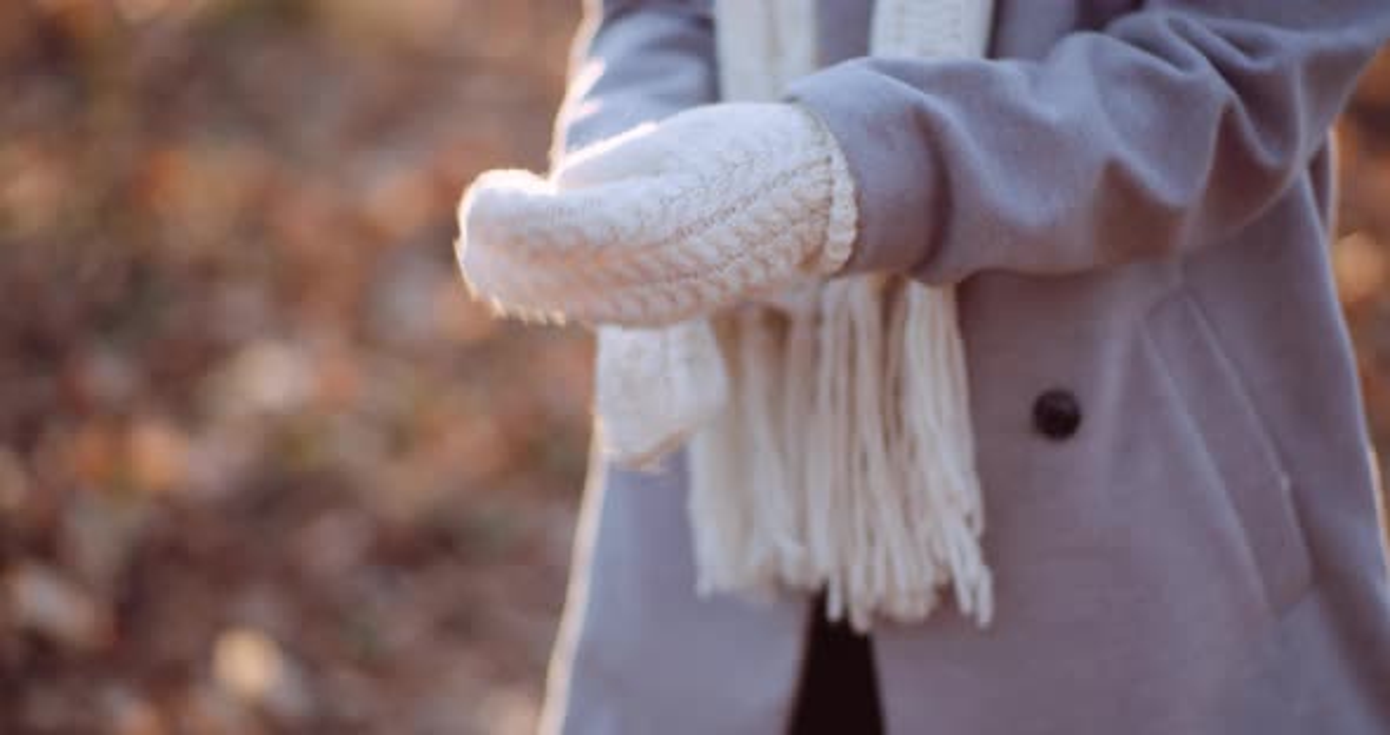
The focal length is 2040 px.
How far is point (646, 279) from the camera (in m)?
1.026
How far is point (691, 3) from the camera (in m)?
1.300
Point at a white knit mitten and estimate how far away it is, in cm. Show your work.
Pixel: (663, 217)
Endpoints: (460, 260), (851, 180)
Span in the image = √((851 − 460)² + (260 − 180)²) = 399 px
Real span ≈ 20.0 cm
Depth = focal length × real span / span in the image = 2040 × 20.0 / 399 = 102.3 cm
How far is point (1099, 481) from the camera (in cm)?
114.8
